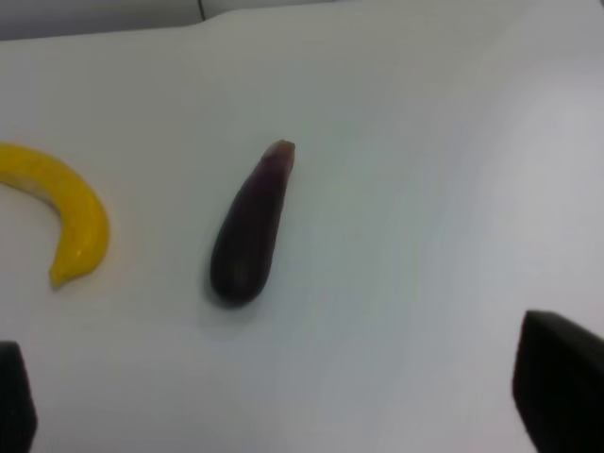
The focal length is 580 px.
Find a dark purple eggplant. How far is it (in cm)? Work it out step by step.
Location: (249, 231)
Edges: (225, 216), (278, 228)
Apparent size = √((278 - 225)² + (228 - 216)²) = 54 px
Real size ≈ 4.0 cm
Depth = focal length × real size / apparent size = 580 × 4.0 / 54 = 43.0 cm
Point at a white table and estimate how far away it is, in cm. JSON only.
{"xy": [405, 188], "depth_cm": 47.6}
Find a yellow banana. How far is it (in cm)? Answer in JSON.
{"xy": [71, 208], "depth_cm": 44.8}
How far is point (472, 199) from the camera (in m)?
0.47
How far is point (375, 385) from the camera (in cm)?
38.4
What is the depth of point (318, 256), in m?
0.44
